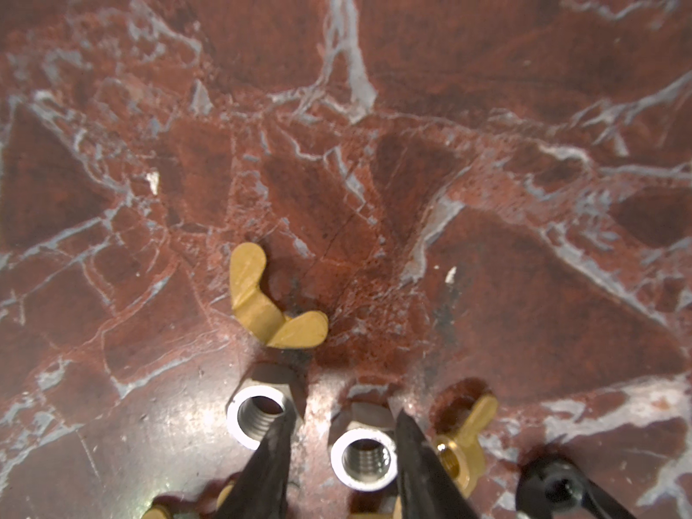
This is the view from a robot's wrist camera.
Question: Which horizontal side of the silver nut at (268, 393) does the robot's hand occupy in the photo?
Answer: right

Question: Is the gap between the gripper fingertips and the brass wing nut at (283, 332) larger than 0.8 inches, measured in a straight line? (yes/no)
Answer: yes

